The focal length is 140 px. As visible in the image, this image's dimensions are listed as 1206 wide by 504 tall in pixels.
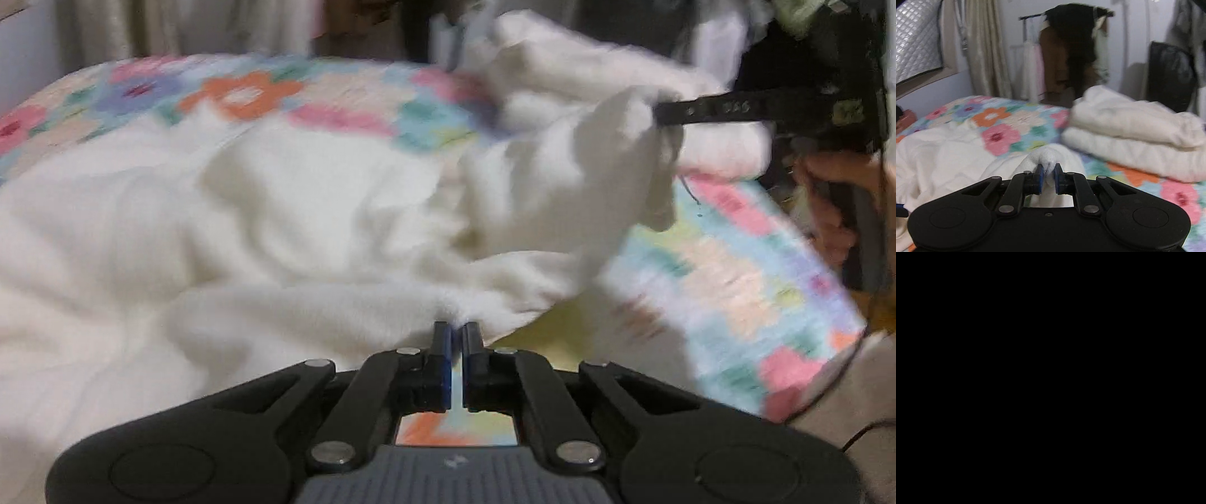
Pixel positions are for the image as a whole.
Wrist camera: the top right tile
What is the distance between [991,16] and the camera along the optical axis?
0.970 m

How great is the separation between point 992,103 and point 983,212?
75.5 cm

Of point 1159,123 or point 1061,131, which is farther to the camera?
point 1061,131

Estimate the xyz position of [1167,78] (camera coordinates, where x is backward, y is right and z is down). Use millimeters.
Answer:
(-548, 648, -302)

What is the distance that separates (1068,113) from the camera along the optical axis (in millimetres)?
601

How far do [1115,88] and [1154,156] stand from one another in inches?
33.26

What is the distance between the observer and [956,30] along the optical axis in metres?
0.936

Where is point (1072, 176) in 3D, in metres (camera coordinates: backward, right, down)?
(-0.096, 0.017, 0.029)

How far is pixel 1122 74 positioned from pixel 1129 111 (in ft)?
2.576

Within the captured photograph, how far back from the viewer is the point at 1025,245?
0.038m

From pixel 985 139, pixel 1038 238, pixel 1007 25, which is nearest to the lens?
pixel 1038 238

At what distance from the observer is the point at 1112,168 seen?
1.025 feet

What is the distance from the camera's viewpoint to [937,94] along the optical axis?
3.278 ft

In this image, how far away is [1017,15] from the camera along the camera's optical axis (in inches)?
40.81

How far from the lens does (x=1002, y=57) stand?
1.218 m

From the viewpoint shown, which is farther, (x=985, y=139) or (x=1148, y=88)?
(x=1148, y=88)

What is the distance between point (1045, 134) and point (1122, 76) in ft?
2.701
